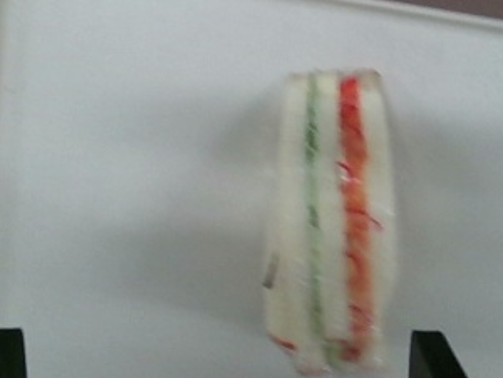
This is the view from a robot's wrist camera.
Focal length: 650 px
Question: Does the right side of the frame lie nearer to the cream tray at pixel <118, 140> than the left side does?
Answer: no

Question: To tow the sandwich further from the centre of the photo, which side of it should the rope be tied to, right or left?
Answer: right

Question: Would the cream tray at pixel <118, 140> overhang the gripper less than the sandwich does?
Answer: no

